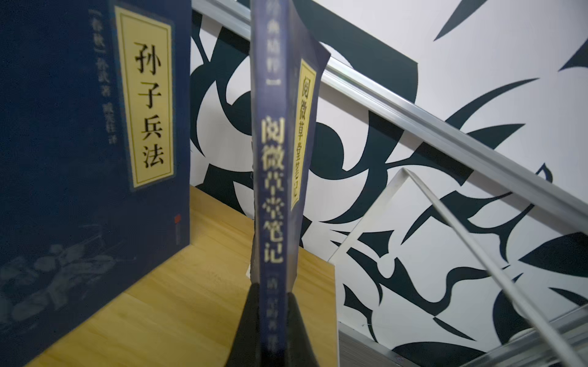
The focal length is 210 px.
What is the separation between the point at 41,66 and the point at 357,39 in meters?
0.31

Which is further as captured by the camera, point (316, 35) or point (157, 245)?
point (316, 35)

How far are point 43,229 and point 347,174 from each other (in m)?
0.35

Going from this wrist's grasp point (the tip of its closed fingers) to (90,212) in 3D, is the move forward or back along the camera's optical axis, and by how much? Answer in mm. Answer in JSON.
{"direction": "forward", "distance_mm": 24}

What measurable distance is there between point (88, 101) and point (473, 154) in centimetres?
40.5

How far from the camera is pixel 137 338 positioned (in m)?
0.14

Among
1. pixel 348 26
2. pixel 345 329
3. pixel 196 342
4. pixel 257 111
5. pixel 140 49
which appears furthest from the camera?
pixel 345 329

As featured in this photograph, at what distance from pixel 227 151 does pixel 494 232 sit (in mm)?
485

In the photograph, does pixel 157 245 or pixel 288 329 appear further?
pixel 157 245

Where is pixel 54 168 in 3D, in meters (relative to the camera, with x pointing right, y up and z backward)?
(-0.110, 0.007, -0.099)

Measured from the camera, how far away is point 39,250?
0.10m

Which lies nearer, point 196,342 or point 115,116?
point 115,116

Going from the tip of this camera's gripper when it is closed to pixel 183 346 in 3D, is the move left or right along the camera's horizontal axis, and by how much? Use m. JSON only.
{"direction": "left", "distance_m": 0.073}

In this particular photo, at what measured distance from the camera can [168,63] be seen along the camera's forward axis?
0.429 ft

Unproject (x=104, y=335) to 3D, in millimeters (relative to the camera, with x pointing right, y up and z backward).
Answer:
(-118, -93, -136)

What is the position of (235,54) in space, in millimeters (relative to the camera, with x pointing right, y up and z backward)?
(-75, 192, -324)

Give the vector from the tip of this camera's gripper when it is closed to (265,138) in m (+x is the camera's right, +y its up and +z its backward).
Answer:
(-0.005, 0.061, 0.045)

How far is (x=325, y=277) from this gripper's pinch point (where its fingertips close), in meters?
0.18

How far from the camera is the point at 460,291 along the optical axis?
40.7cm

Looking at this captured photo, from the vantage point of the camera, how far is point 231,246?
0.24 meters

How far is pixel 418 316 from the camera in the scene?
449mm

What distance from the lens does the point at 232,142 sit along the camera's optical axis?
1.257ft

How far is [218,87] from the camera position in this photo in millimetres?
348

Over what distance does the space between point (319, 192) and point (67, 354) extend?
340 mm

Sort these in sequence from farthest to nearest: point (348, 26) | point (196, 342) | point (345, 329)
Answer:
1. point (345, 329)
2. point (348, 26)
3. point (196, 342)

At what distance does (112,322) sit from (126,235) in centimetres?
5.7

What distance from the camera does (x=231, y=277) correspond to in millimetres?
206
